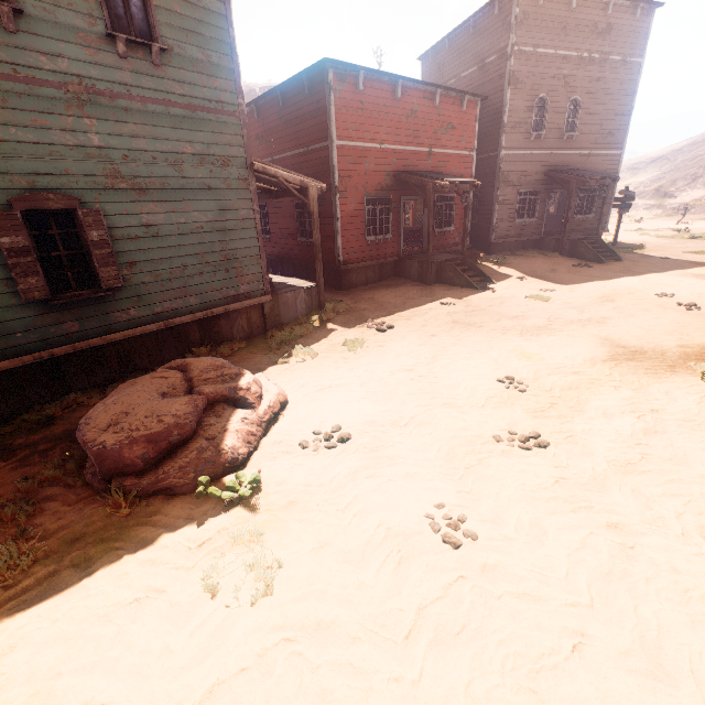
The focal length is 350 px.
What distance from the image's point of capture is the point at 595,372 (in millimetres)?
6625

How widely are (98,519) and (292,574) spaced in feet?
7.45

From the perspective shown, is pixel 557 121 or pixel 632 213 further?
pixel 632 213

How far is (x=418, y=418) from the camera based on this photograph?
5574mm

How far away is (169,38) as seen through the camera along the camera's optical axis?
644 centimetres

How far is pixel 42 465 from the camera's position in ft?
16.4

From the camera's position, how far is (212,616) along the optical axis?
8.50ft

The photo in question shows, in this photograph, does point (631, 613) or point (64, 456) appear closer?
point (631, 613)

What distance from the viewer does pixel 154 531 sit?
345cm

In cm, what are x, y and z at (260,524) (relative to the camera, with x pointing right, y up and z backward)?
(-91, -170, -348)

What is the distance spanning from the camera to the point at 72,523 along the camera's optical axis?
3.67 meters

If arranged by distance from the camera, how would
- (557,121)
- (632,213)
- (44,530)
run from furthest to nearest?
(632,213) > (557,121) > (44,530)

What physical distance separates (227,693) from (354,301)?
10.7 metres

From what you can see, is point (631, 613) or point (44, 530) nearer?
point (631, 613)

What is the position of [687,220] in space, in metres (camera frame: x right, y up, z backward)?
(34.26, 13.44, -36.00)

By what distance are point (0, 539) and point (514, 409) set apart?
655cm

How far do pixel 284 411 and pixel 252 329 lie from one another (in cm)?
406

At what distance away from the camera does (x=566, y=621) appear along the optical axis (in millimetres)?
2430

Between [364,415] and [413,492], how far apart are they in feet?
6.44

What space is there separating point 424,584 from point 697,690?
1.60 m

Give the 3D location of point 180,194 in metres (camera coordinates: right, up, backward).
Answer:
(-3.51, 3.21, -7.17)

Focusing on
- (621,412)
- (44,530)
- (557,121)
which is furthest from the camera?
(557,121)

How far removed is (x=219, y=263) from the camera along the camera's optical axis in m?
8.12
